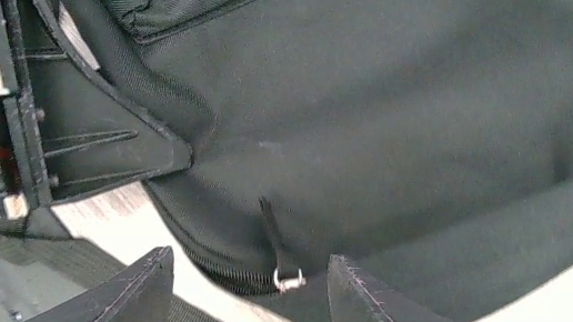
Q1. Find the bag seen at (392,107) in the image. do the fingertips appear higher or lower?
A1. lower

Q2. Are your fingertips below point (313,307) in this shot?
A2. no

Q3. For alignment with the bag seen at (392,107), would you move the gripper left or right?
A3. right

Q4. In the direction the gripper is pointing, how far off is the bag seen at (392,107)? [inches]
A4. 3.7

